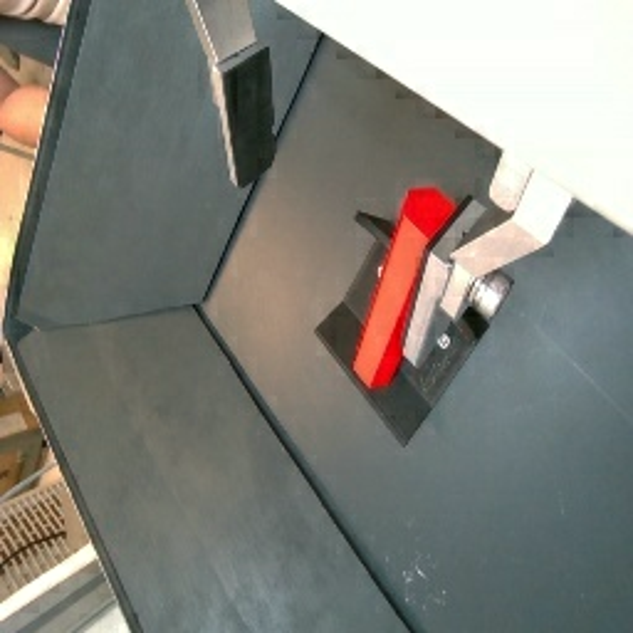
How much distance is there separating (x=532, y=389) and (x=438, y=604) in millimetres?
185

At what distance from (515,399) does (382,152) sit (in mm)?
210

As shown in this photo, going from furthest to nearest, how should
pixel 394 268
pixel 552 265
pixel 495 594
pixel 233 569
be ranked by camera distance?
pixel 233 569 → pixel 495 594 → pixel 552 265 → pixel 394 268

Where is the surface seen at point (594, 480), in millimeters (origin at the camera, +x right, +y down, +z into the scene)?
(228, 99, 305)

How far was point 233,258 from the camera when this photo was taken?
1.585 ft

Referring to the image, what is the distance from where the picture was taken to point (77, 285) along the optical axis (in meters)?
0.48

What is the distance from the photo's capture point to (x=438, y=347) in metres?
0.35

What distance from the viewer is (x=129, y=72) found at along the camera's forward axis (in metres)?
0.39

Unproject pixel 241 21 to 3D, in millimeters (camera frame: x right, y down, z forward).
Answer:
(-23, -75, 130)

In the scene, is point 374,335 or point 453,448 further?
point 453,448

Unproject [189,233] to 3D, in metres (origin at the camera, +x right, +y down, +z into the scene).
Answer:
(-0.146, -0.075, 0.469)

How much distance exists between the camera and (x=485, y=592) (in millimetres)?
353

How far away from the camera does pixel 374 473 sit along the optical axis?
0.40 m

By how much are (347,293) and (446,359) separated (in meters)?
0.11

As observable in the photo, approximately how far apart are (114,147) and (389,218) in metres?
0.30

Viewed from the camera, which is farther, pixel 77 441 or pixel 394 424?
pixel 77 441

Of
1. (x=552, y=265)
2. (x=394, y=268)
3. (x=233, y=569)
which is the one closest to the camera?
(x=394, y=268)

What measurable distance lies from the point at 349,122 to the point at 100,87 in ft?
0.86

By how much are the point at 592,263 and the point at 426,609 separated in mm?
285

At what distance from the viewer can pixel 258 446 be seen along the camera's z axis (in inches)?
17.71

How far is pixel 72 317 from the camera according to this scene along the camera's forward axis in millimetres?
500

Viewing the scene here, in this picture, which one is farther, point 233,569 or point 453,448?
point 233,569

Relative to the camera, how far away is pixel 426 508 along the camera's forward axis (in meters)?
0.38
